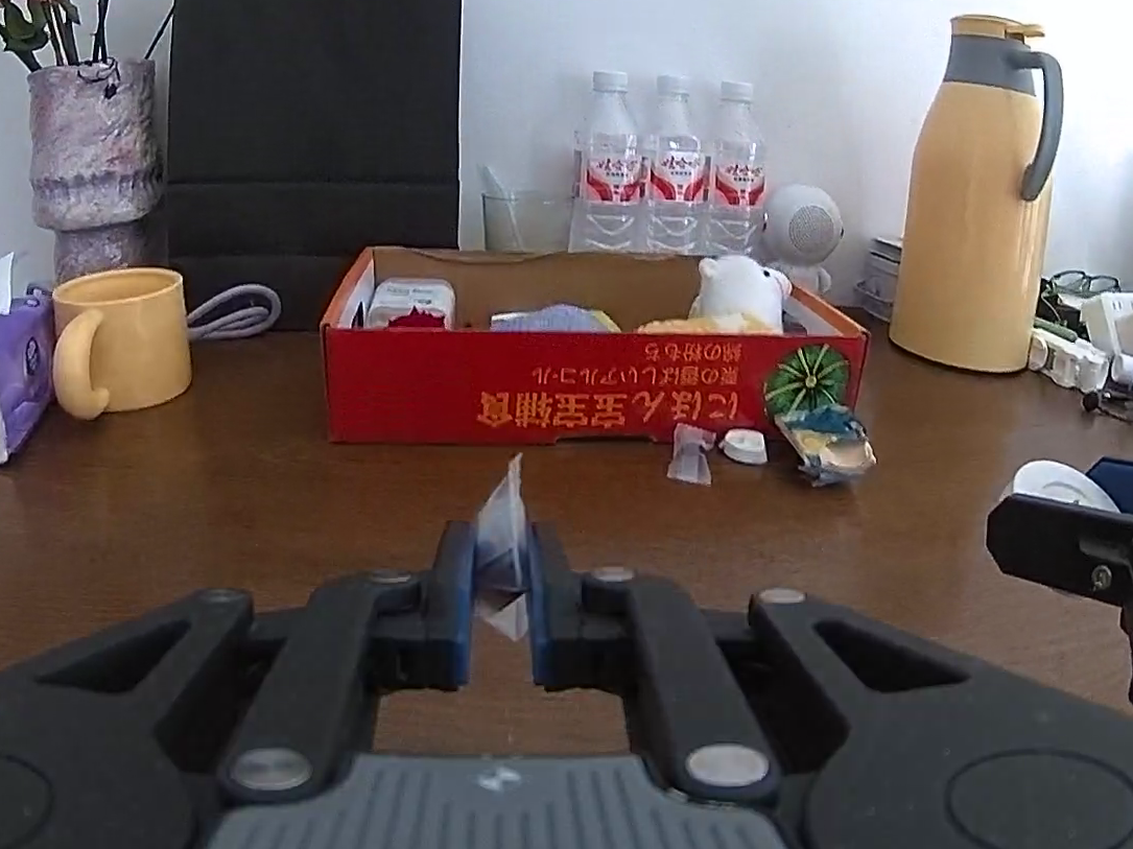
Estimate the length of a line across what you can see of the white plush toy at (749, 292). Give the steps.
Physical size ≈ 6.1 cm
Edges: (700, 283), (787, 299)
Size in pixels = √((787 − 700)² + (299 − 283)²) = 88 px
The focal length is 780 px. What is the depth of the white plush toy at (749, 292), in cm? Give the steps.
Depth = focal length × physical size ÷ size in pixels = 780 × 6.1 ÷ 88 = 54.1 cm
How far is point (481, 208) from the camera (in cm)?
76.3
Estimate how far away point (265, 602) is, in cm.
30.5
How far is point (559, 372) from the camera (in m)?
0.442
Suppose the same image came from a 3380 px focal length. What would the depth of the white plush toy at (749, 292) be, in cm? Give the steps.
Depth = focal length × physical size ÷ size in pixels = 3380 × 6.1 ÷ 88 = 234.3 cm
